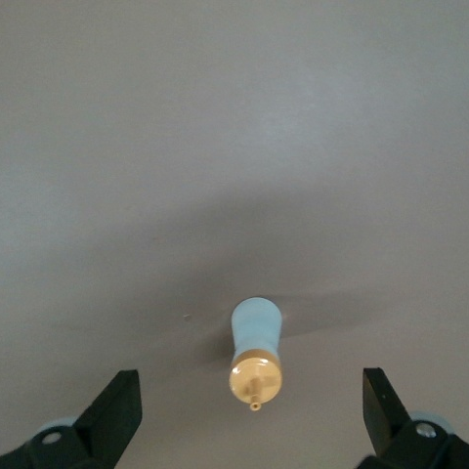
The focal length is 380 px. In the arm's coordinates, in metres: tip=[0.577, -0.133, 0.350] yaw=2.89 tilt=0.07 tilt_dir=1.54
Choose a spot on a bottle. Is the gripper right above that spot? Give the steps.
Bottle: at (256, 351)
Spot straight below the gripper: (263, 231)
Error right in the image ≈ -0.007 m
Error up in the image ≈ -0.102 m
Image right, in the arm's axes = (cos(yaw), sin(yaw)) = (cos(2.89), sin(2.89)) = (-0.969, 0.249)
Image up, in the arm's axes = (-sin(yaw), cos(yaw)) = (-0.249, -0.969)
Move = error right × image right + error up × image up = -0.007 × (-0.969, 0.249) + (-0.102) × (-0.249, -0.969) = (0.032, 0.097) m
Target = tip + move = (0.577, -0.133) + (0.032, 0.097) = (0.609, -0.036) m
Distance to move = √(0.032² + 0.097²) = 0.102 m
Lined up (within 0.02 m)? 0.102 ≥ 0.02, so no
